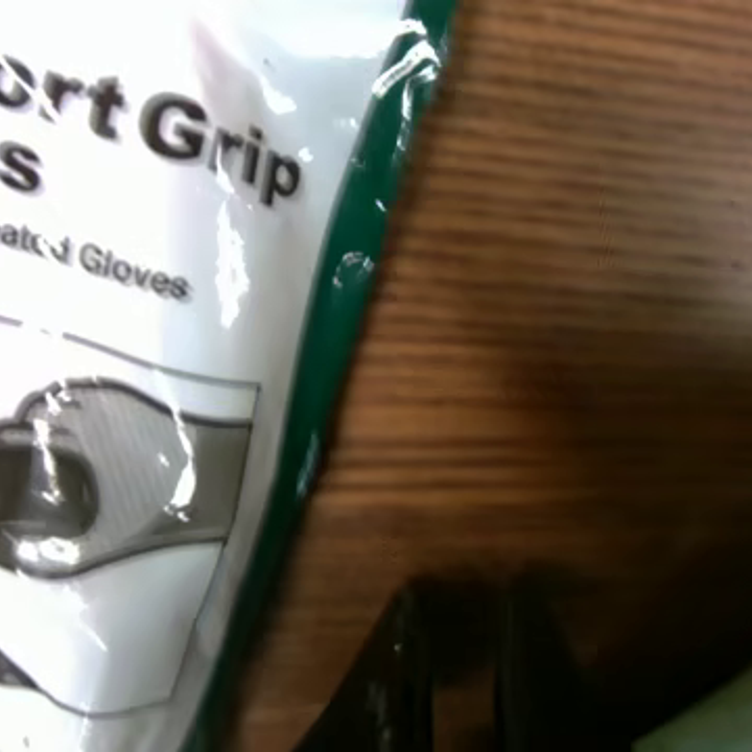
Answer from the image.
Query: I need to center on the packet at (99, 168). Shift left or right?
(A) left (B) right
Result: (A)
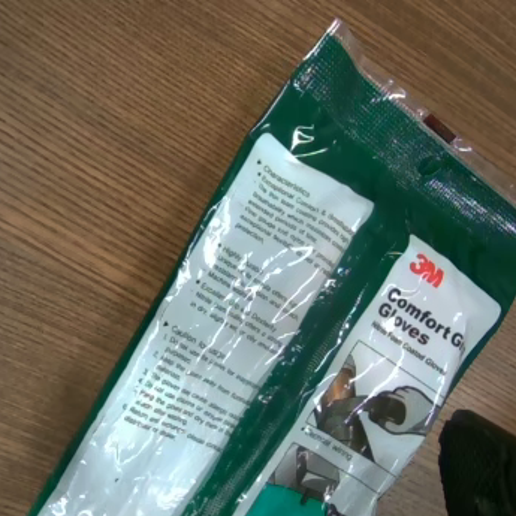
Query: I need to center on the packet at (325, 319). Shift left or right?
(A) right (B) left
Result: (A)
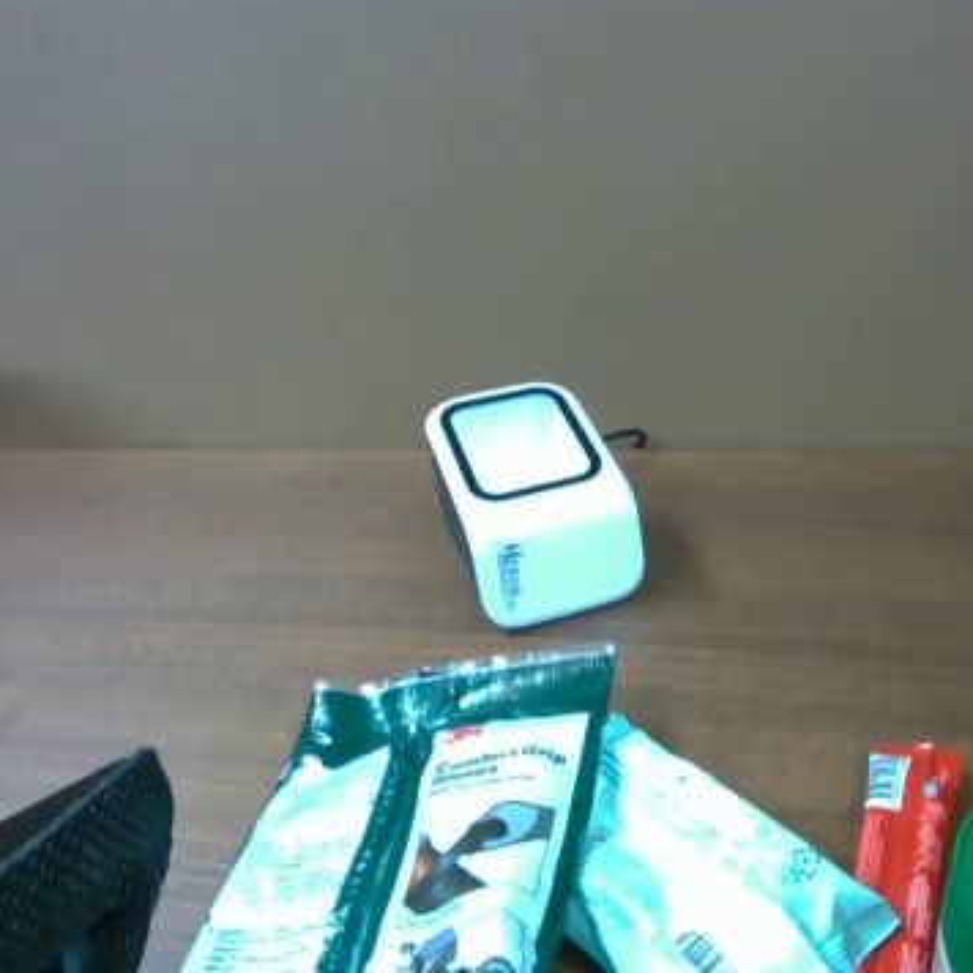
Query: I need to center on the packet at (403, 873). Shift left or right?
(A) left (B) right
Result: (A)
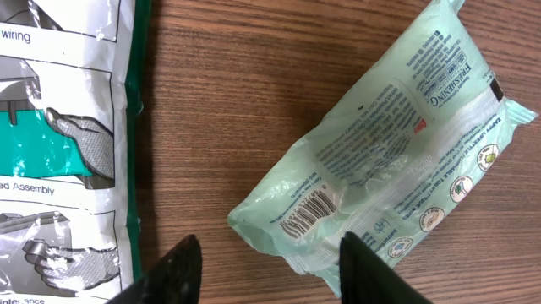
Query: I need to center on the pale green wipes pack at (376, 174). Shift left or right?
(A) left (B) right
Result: (B)
